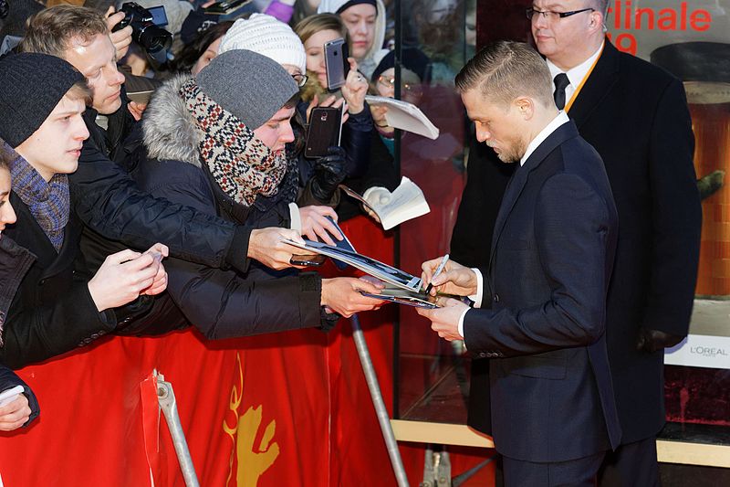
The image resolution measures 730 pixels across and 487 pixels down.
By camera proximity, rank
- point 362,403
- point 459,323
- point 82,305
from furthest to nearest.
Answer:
point 362,403 > point 459,323 > point 82,305

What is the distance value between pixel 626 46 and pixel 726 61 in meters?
0.41

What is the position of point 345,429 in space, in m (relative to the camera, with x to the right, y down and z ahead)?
(-0.09, 0.86, 4.65)

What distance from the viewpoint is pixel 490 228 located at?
4.08 meters

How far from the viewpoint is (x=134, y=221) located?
2928 millimetres

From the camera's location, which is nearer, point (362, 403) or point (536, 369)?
point (536, 369)

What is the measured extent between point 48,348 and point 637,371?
7.21ft

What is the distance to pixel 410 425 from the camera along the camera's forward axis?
4.75 meters

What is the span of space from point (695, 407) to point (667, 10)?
5.69 feet

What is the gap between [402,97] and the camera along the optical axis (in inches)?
178

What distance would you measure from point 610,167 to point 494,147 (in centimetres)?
79

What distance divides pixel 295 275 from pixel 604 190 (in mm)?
1166

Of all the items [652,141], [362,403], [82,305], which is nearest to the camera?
[82,305]

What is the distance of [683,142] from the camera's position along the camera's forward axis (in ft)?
11.9

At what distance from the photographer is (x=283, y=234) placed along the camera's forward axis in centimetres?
301

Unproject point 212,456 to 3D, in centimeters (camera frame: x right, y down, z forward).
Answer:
(-50, 69, 327)

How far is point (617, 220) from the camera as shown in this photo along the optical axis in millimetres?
2930

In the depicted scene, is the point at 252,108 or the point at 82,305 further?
the point at 252,108

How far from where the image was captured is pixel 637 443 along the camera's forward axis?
12.4ft

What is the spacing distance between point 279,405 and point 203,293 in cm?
91

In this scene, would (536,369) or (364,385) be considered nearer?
(536,369)

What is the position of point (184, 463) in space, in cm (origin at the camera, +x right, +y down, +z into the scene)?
(-53, 65, 295)

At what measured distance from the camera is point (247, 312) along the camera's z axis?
3133 mm
